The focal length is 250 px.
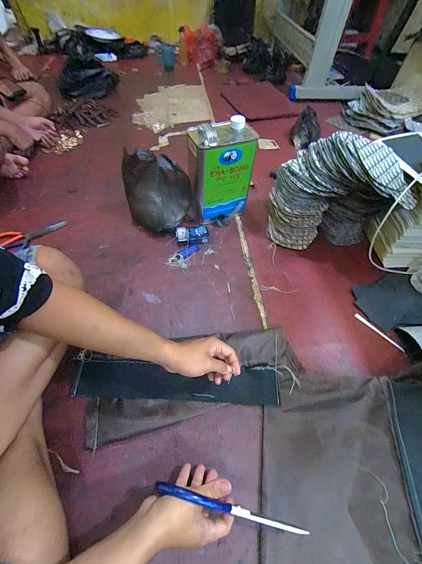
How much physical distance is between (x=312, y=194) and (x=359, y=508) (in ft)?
2.11

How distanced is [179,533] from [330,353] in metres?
0.44

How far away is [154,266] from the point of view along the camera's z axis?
2.279ft

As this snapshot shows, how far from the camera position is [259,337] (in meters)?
0.55

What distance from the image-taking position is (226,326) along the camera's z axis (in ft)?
1.98

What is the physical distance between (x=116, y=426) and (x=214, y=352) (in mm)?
245

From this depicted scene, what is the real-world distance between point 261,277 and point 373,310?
29.3 cm

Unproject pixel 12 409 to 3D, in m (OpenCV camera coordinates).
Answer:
(-0.320, 0.205, 0.399)

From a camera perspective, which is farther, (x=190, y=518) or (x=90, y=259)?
(x=90, y=259)

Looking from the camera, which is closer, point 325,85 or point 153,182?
point 153,182

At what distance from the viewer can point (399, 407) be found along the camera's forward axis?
18.21 inches

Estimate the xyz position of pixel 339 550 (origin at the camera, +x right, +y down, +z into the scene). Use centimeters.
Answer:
(19.7, 41.3, 38.2)

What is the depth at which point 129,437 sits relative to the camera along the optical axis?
1.521 ft

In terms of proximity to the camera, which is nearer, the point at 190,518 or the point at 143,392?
the point at 190,518

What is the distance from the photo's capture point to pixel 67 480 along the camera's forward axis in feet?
1.39

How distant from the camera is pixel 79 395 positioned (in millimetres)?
486

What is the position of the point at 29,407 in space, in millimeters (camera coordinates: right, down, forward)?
(-310, 213, 422)

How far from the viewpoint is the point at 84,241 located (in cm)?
76.3

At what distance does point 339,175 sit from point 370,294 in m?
0.32

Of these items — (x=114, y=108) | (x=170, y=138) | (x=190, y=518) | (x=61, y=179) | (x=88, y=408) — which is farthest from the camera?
(x=114, y=108)

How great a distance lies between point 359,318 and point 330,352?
0.429ft

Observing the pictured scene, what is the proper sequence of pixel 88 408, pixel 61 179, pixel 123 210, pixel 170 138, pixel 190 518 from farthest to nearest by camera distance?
1. pixel 170 138
2. pixel 61 179
3. pixel 123 210
4. pixel 88 408
5. pixel 190 518

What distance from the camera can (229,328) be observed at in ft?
1.96
